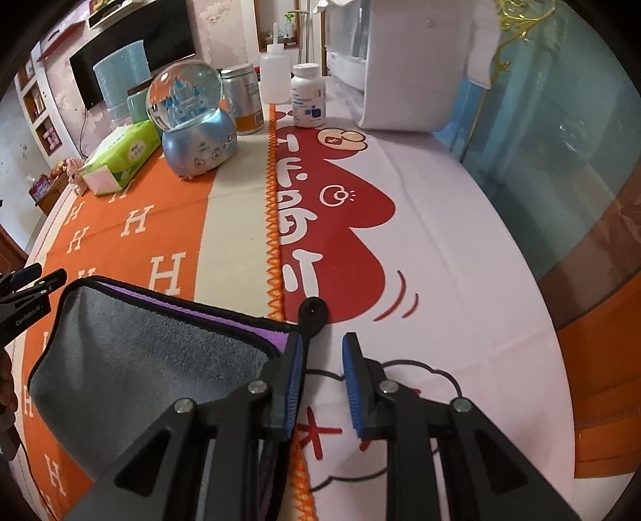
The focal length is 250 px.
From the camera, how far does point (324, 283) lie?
0.192m

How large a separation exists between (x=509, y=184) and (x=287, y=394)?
45.2cm

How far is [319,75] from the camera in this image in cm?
26.1

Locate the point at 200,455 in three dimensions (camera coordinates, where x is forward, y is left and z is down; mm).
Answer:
(57, 39, 59)

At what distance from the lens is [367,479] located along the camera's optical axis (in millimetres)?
117

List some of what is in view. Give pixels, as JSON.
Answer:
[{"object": "white appliance", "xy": [409, 60]}]

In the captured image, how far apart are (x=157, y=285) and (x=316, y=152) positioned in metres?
0.243

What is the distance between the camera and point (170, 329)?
0.160m

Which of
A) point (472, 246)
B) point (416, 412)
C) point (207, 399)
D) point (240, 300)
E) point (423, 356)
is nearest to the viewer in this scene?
point (416, 412)

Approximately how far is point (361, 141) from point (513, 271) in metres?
0.255

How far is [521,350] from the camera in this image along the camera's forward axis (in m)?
0.155

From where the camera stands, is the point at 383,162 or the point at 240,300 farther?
the point at 383,162

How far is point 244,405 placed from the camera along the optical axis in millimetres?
69

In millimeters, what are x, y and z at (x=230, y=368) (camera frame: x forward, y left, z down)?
(145, 60, 62)

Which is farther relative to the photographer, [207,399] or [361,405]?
[207,399]

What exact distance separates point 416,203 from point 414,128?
0.168m

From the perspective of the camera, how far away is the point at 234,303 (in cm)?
18.3

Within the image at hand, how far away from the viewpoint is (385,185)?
0.253 m
